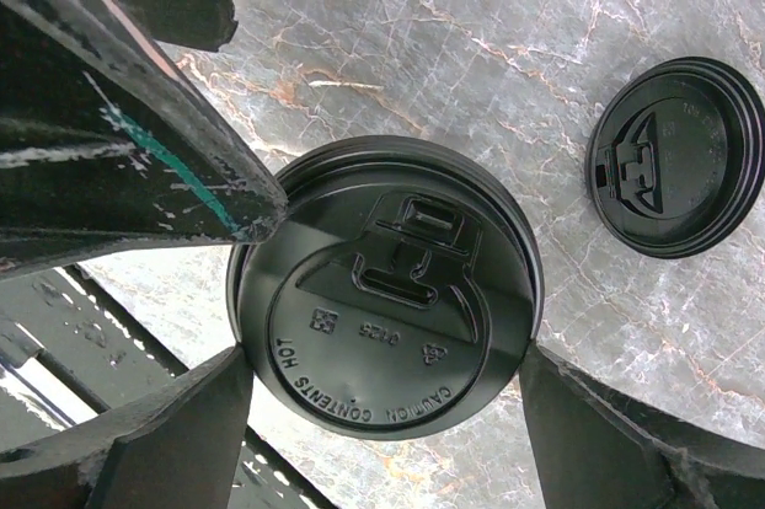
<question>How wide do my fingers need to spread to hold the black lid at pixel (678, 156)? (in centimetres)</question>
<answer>Approx. 8.8 centimetres.</answer>
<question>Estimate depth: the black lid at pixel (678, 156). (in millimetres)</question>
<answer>Approx. 262 millimetres.</answer>
